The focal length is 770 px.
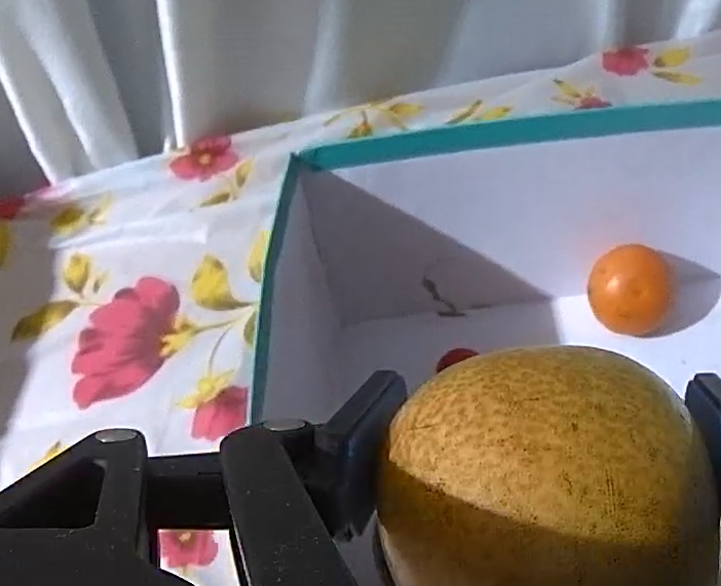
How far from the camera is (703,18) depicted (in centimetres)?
51.0

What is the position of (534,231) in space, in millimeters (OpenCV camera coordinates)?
(80, -28, 345)

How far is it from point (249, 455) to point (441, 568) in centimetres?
3.2

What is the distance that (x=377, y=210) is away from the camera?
1.110 feet

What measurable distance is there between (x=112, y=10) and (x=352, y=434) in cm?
39.6

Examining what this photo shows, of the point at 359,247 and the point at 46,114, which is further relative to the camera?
the point at 46,114

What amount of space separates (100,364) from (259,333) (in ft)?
0.619

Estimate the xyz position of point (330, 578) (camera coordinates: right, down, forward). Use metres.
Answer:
(-0.004, 0.028, 0.072)

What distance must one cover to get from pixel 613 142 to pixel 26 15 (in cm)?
33.2

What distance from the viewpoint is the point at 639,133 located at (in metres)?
0.305

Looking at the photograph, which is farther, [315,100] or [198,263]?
[315,100]

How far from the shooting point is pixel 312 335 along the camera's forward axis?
1.070 feet

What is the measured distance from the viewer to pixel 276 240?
11.28 inches

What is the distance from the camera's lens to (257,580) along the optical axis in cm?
7.3

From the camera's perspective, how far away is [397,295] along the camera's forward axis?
37.7 centimetres

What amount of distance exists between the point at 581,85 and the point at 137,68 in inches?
11.80

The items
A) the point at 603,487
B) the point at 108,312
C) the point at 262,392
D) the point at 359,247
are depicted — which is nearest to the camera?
the point at 603,487

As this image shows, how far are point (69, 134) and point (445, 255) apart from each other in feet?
0.893

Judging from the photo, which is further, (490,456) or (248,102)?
(248,102)

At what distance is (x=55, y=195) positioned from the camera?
1.623 feet

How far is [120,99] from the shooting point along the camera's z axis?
1.539ft

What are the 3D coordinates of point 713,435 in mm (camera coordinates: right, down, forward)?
(54, 24, 110)

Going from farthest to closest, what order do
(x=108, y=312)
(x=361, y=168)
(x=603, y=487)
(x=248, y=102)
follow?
(x=248, y=102) > (x=108, y=312) > (x=361, y=168) > (x=603, y=487)
